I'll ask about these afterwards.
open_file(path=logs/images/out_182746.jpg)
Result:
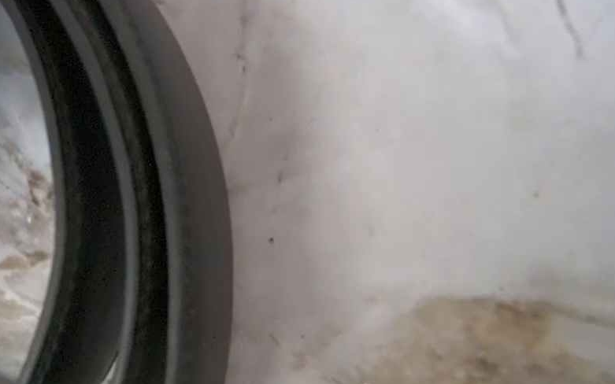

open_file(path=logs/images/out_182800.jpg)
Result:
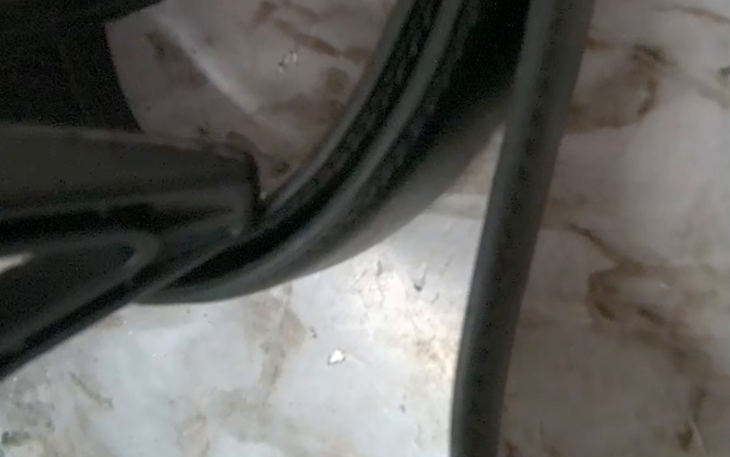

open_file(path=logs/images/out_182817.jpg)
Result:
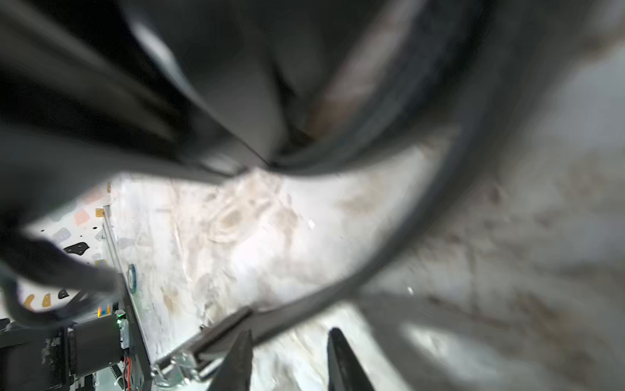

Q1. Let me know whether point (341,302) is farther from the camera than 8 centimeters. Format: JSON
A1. {"value": true}

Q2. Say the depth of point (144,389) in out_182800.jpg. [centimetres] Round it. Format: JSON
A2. {"value_cm": 16}

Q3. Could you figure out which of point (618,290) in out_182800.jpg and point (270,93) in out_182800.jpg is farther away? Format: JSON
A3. {"value": "point (270,93) in out_182800.jpg"}

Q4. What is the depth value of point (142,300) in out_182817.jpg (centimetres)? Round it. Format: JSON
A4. {"value_cm": 33}

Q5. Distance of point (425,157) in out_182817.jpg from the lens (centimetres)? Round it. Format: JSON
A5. {"value_cm": 9}

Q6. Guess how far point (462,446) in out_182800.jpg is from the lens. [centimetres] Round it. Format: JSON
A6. {"value_cm": 8}

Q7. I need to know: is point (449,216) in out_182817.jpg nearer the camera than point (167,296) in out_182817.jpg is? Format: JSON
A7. {"value": true}

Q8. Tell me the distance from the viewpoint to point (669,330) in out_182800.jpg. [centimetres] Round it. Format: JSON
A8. {"value_cm": 8}

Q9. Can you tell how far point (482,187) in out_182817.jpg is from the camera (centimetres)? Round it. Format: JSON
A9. {"value_cm": 8}

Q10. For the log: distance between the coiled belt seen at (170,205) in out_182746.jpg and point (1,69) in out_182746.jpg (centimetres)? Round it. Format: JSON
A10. {"value_cm": 8}

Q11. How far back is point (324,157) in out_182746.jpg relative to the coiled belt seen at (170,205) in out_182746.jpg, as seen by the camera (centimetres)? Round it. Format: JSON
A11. {"value_cm": 2}

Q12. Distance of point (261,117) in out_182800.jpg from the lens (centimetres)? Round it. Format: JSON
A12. {"value_cm": 12}

